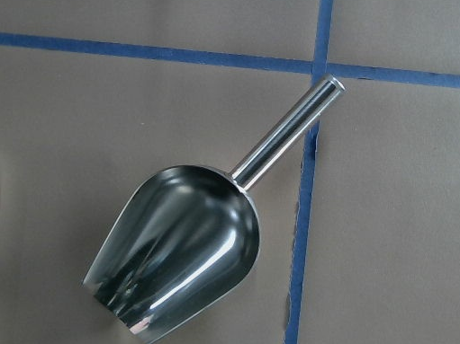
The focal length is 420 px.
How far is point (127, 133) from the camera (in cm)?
32.8
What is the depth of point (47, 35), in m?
0.329
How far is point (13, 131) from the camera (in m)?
0.330
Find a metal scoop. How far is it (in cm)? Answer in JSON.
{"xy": [182, 243], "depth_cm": 30.0}
